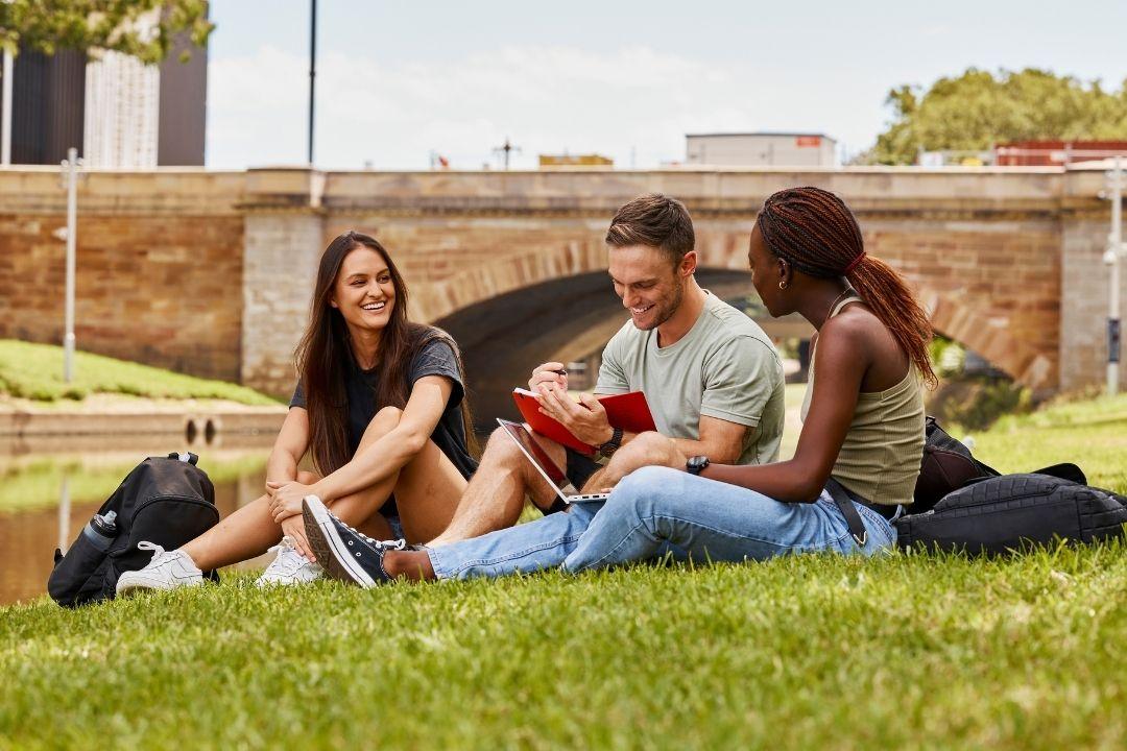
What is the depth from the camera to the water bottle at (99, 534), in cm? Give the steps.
Opposite edges: (99, 513), (99, 551)
True size across the view ≈ 12.8 cm
Size in the image = 551 − 513 = 38 px
Focal length ≈ 1450 px
Distance from the camera = focal length × true size / size in the image = 1450 × 12.8 / 38 = 488.4 cm
